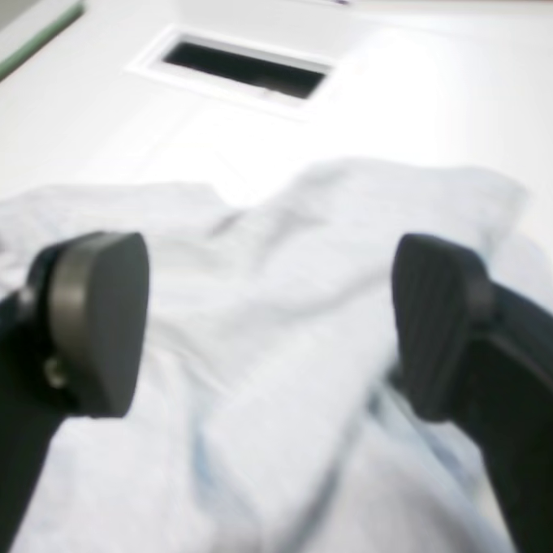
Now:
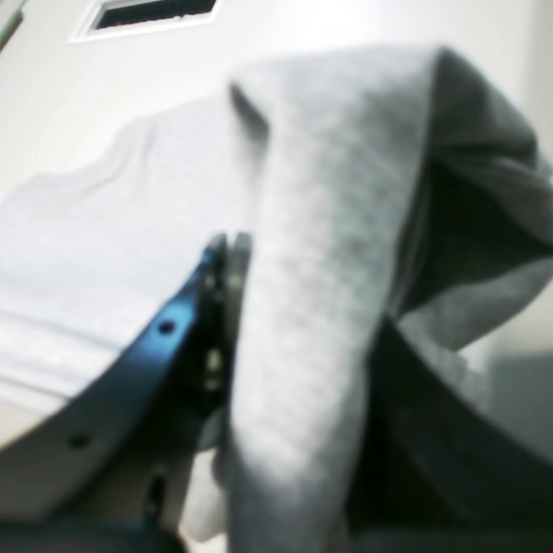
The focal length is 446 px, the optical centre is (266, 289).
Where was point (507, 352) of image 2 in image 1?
out of view
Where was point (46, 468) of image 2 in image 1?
on the gripper
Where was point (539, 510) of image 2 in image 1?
on the gripper
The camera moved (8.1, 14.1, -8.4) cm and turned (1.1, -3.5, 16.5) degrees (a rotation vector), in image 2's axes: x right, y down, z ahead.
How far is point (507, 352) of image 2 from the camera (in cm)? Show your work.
In image 1: out of view, so can't triangulate
Estimated depth ≈ 26.2 cm
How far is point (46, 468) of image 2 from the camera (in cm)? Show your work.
In image 1: it moves with the camera, so can't triangulate
Estimated depth ≈ 5.4 cm
